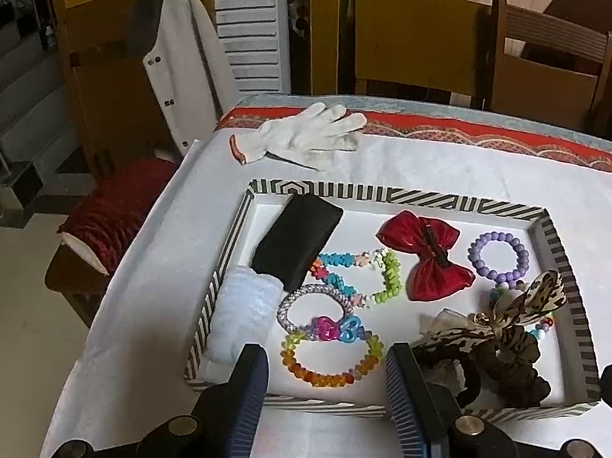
Is it false that the red bow sits left of the photo's centre? -> yes
Which of the white pouch or the white glove could the wrist camera touch with a shorter straight move? -> the white pouch
A rope from the camera is just long enough to reach the white pouch. Would it reach the white glove too? -> no
In photo terms, if a rope tied to the red bow is pulled rightwards, does the red bow move away from the centre or toward the centre? -> away from the centre
